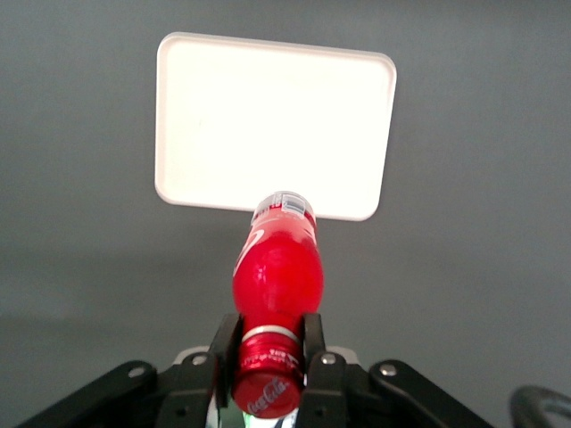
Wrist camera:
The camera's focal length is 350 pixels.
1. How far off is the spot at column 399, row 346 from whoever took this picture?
66.1 centimetres
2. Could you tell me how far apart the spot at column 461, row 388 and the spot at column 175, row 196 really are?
66.9 centimetres
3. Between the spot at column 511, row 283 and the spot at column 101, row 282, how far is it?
76.0 centimetres
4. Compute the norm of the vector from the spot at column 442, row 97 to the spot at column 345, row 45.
18.1 centimetres
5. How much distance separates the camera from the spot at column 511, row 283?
63.8 centimetres
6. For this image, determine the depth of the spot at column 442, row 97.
56.6 centimetres
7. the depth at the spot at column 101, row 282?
62.3 centimetres
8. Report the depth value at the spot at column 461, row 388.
68.4 centimetres
